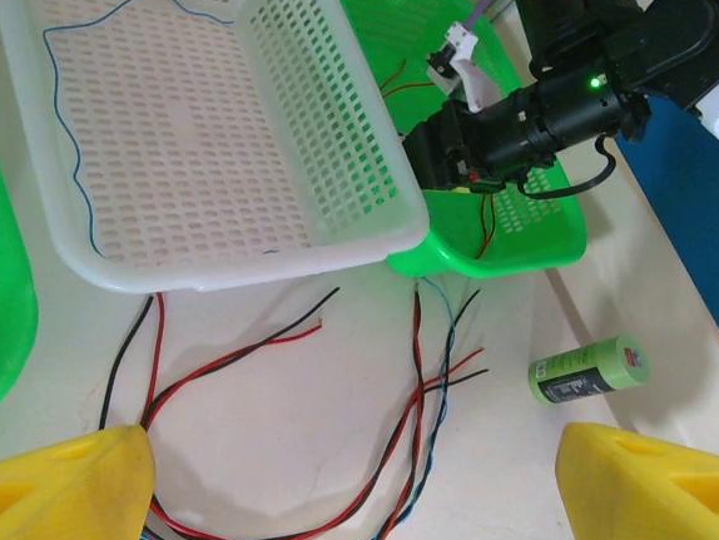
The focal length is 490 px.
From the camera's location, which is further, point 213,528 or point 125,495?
point 213,528

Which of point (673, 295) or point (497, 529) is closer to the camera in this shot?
point (497, 529)

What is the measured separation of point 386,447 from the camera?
409 mm

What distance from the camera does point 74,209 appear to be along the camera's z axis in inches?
9.42

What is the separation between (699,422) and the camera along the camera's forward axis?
24.34 inches

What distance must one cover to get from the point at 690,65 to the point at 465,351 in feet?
1.019

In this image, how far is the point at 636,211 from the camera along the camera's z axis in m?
0.631

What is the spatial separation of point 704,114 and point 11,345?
15.08 inches

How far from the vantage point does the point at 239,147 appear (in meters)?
0.438

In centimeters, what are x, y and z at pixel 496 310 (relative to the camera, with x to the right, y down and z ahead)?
(15.5, 4.5, 56.3)

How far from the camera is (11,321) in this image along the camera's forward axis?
0.212 meters

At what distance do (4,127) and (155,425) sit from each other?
232 millimetres

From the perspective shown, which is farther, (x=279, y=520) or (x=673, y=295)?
(x=673, y=295)

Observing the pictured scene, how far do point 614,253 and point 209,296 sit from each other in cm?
53.8

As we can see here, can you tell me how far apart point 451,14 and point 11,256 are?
22.56 inches

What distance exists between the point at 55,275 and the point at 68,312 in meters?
0.027

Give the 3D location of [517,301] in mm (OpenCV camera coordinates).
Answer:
(189, 37, 593)

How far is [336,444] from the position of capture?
38.4 centimetres

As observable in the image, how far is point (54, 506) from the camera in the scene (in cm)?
6.5

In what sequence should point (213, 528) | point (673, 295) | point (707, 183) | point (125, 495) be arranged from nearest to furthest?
1. point (125, 495)
2. point (213, 528)
3. point (707, 183)
4. point (673, 295)

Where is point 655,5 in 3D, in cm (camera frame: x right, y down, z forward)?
(17.7, -15.8, 29.5)

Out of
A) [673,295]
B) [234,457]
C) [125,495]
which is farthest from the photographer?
[673,295]

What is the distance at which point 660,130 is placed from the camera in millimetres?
598
